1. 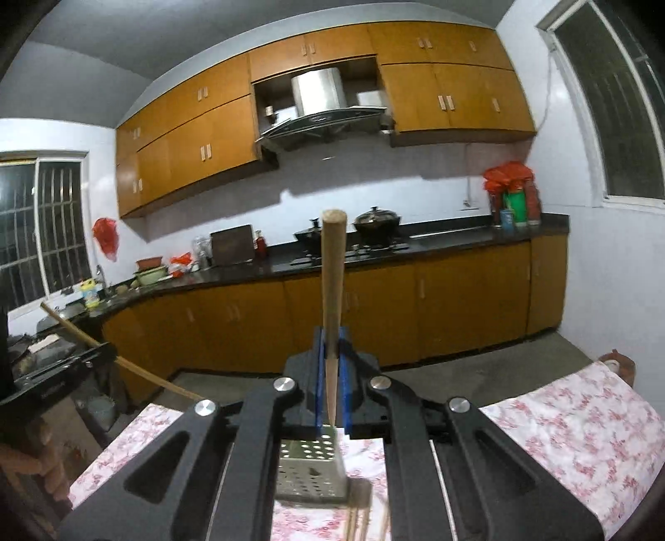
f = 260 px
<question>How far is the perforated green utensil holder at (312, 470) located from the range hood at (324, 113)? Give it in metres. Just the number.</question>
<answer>1.63</answer>
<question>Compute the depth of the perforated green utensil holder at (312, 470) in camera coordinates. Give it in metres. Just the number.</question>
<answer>0.25</answer>
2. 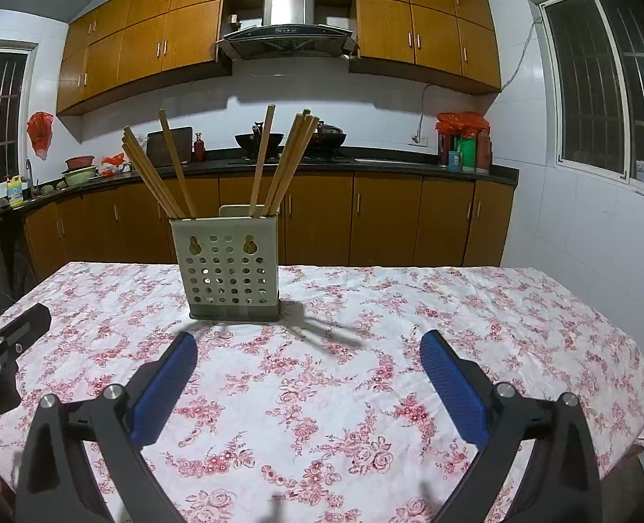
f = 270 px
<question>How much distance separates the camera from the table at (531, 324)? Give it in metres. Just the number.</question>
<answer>0.34</answer>
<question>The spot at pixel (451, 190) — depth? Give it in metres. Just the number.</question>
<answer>1.51</answer>
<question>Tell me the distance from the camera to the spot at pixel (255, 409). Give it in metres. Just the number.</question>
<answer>0.22</answer>
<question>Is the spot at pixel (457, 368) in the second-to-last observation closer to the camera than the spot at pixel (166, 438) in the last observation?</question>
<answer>No</answer>
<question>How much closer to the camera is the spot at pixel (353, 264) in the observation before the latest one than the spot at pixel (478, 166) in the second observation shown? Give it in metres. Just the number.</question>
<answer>0.34</answer>
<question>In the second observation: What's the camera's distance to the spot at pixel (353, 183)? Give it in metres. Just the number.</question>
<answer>1.48</answer>
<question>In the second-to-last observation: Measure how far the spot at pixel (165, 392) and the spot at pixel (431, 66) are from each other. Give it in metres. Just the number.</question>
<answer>3.12</answer>
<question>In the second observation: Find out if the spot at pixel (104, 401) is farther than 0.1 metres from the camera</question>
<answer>No</answer>
